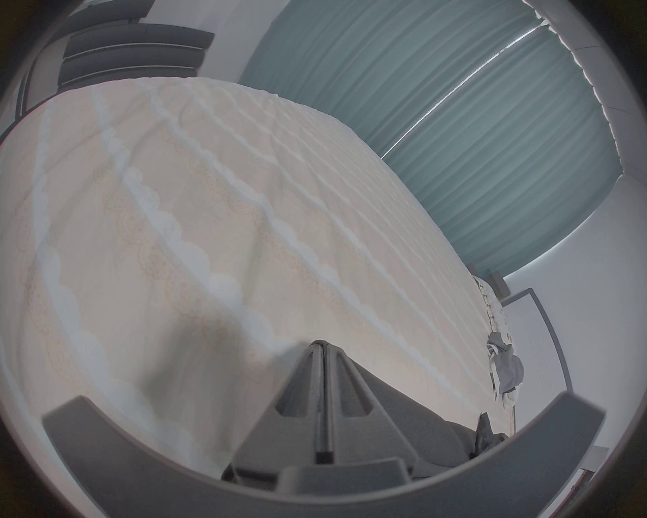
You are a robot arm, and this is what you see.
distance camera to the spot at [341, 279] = 17 cm
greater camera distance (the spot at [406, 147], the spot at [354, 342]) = the spot at [406, 147]
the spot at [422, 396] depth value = 15 cm
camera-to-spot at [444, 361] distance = 22 cm
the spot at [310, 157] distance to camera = 28 cm
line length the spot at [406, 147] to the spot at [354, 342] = 150 cm
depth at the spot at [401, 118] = 102 cm
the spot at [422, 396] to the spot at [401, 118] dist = 157 cm
